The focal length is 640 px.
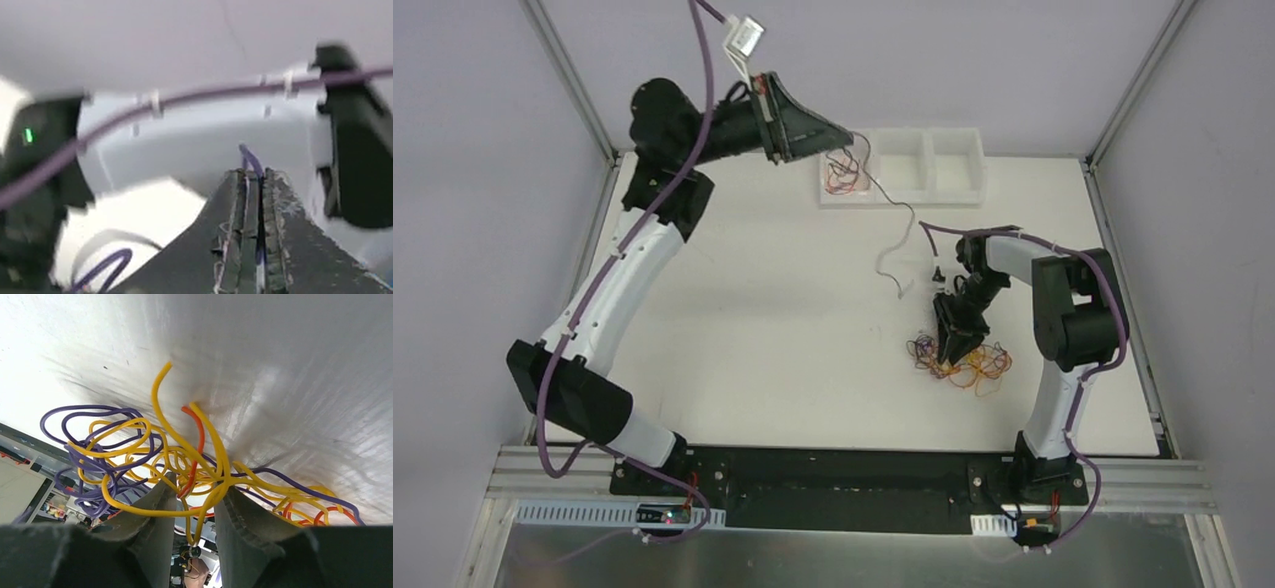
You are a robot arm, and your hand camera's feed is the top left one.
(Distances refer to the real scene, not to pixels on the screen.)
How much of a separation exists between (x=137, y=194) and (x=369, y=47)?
1.175 feet

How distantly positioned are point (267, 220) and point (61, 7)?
2.536 feet

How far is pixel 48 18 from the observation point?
0.842 metres

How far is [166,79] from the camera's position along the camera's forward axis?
2.868ft

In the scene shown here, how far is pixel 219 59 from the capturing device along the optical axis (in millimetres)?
843

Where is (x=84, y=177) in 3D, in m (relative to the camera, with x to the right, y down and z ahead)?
(-0.075, 0.019, 0.437)

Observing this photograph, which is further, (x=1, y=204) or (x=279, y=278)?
(x=1, y=204)

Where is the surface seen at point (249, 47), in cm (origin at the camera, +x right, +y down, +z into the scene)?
(7.2, -13.6, 82.4)

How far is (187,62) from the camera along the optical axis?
0.853 meters

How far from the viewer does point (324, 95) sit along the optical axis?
1.225 feet

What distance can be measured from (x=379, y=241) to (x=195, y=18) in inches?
17.87

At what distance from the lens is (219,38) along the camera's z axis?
82.4 centimetres

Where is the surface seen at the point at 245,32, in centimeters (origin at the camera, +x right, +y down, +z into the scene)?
(6.5, -15.3, 81.1)

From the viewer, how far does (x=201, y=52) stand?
84.1 cm

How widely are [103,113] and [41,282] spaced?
16.4 centimetres

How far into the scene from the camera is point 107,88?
89.4cm

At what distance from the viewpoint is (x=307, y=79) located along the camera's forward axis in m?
0.380

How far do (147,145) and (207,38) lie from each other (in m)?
0.441

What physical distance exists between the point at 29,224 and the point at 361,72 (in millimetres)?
256
